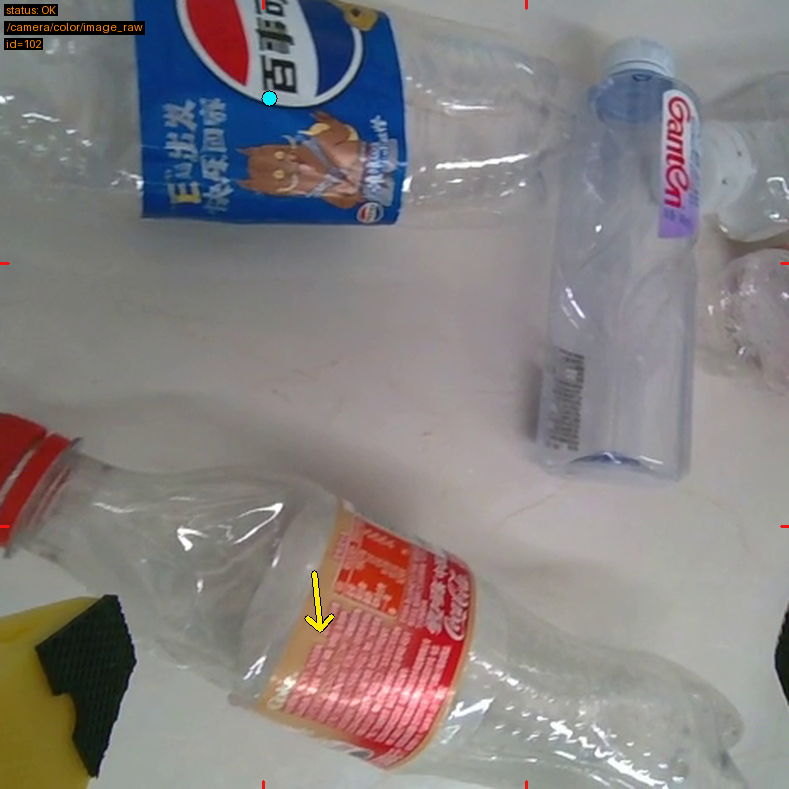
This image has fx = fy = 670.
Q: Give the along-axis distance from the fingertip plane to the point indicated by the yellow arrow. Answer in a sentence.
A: Counting only the direction the gripper points, the point indicated by the yellow arrow is ahead of the jaw tips by 48 millimeters.
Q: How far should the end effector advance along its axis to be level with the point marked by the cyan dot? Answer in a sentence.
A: Ignoring sideways offset, the point marked by the cyan dot is ahead of the fingertips along the approach axis by 133 millimeters.
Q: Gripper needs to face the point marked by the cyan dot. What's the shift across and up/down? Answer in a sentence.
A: Aiming the tool tip at the point marked by the cyan dot without moving forward requires 50 millimeters to the left and 63 millimeters up.
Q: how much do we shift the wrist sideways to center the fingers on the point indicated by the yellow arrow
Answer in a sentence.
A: Lining my fingers up with the point indicated by the yellow arrow takes a sideways move of 30 millimeters to the left.
